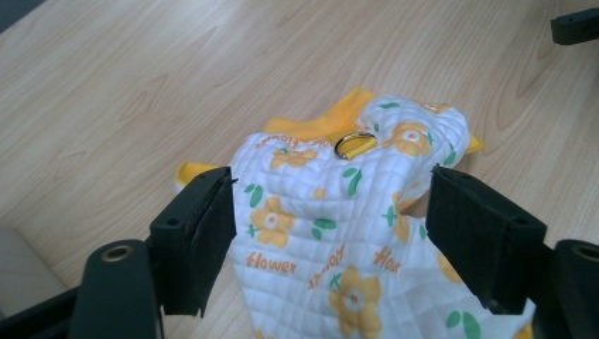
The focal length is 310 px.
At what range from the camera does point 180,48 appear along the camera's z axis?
0.981ft

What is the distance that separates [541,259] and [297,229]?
0.427 feet

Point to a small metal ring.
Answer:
(355, 144)

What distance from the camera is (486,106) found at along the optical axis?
258 millimetres

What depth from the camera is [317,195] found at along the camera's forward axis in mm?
179

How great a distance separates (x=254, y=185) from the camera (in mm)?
198

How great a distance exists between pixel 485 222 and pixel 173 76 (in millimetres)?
286

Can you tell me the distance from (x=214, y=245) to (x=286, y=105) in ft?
0.66

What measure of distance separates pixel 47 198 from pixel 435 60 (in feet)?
1.16

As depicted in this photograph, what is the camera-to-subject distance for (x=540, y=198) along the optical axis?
0.743ft

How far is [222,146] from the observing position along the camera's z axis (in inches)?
10.08

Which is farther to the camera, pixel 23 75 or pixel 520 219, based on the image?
pixel 23 75

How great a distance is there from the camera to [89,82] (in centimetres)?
28.9

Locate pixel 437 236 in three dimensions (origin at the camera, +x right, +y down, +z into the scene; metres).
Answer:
(0.043, 0.021, 0.096)

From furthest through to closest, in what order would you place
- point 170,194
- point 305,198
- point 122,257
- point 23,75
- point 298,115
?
point 23,75 → point 298,115 → point 170,194 → point 305,198 → point 122,257

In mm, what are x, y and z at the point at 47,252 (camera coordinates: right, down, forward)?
(-192, 63, 231)

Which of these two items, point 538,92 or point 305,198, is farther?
point 538,92

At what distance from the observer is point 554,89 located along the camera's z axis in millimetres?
261
